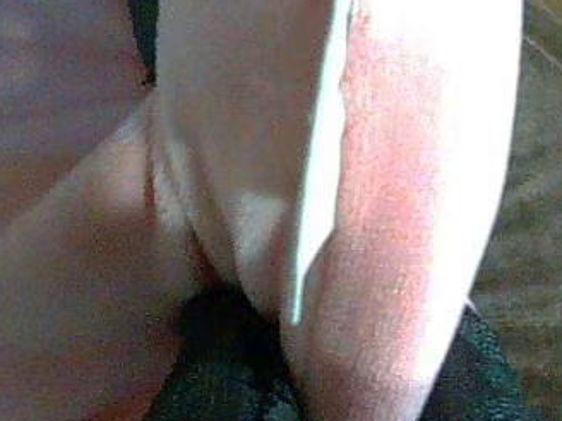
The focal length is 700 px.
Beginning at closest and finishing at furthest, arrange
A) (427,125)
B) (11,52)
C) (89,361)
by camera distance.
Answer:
(427,125) → (89,361) → (11,52)

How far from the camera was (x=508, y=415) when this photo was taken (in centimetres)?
6.2

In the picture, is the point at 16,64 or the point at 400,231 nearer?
the point at 400,231

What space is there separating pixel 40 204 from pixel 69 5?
0.124 feet

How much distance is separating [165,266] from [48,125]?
0.035 metres

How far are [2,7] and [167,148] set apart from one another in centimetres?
6.0

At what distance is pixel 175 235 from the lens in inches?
3.36

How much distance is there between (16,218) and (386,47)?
2.52 inches

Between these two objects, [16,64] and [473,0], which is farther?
[16,64]

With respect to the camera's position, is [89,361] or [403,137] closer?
[403,137]

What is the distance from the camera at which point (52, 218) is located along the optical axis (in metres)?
0.095

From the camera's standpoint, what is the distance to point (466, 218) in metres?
0.061

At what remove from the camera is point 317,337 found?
0.211ft

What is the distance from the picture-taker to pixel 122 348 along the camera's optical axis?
0.095 meters

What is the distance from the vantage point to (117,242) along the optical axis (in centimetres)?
9.1

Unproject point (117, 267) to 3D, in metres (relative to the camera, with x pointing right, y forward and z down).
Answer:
(-0.022, 0.092, 0.008)

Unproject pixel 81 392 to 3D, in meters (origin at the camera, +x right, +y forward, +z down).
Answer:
(-0.029, 0.098, 0.026)

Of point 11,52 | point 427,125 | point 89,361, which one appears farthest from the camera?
point 11,52

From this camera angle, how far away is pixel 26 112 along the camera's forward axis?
0.110 m

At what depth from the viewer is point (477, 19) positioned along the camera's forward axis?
0.197 feet

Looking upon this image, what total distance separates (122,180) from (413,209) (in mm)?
43

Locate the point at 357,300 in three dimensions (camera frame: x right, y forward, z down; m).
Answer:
(0.007, 0.062, 0.008)
